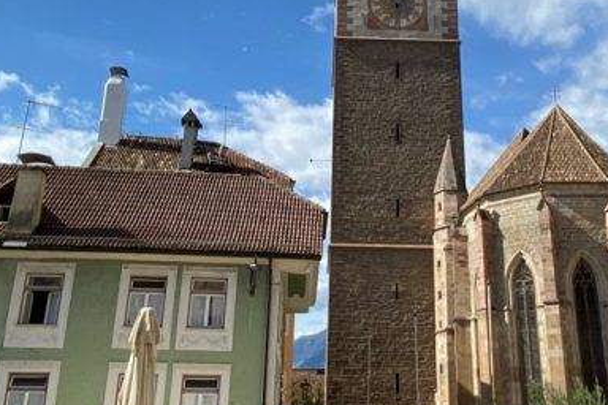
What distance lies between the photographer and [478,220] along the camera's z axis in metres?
28.3

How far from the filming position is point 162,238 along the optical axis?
2125cm

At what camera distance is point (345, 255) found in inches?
1266

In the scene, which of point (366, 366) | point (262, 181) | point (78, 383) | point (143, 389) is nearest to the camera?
point (143, 389)

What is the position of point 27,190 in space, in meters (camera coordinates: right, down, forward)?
(-7.21, -0.37, 21.96)

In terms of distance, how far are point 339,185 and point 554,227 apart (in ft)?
31.1

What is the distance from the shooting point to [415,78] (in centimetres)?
3458

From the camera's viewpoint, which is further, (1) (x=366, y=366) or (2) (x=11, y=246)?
(1) (x=366, y=366)

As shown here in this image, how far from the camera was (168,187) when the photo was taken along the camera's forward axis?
2387cm

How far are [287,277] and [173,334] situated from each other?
145 inches

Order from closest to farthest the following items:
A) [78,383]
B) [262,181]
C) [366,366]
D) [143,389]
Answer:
[143,389]
[78,383]
[262,181]
[366,366]

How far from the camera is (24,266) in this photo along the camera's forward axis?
21.3 m

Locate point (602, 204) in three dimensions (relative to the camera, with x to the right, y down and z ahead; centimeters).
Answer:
(1022, 9, 2721)

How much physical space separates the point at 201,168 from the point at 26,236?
43.1 feet

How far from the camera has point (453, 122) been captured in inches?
1334

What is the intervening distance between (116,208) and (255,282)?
4669mm

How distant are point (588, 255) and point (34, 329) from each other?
17194 mm

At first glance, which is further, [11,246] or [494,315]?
[494,315]

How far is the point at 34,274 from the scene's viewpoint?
21283 millimetres

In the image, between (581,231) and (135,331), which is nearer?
(135,331)

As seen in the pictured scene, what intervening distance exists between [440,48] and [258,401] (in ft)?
65.6

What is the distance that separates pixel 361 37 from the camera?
35.1 m

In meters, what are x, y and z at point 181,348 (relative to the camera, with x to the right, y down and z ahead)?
(-2.94, 3.50, 20.54)
